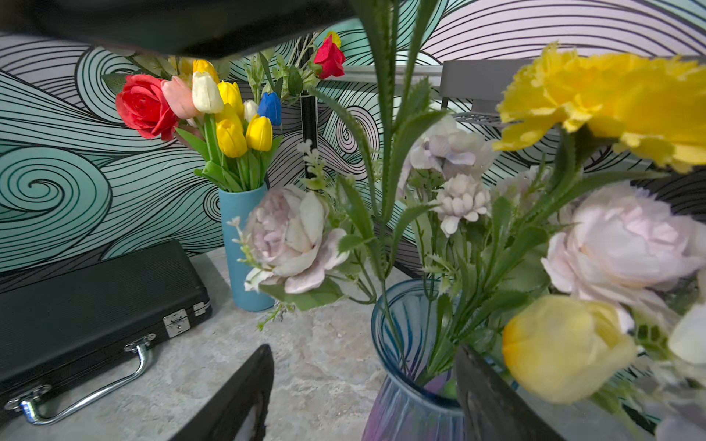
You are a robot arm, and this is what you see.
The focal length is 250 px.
If the robot shifts sideways to the camera's right, does it go away from or toward the small yellow tulip located at column 229, row 127?
Away from.

Which way should the black case located at column 72, row 317 slide to get closer to the centre of the photo, left or right?
Right.

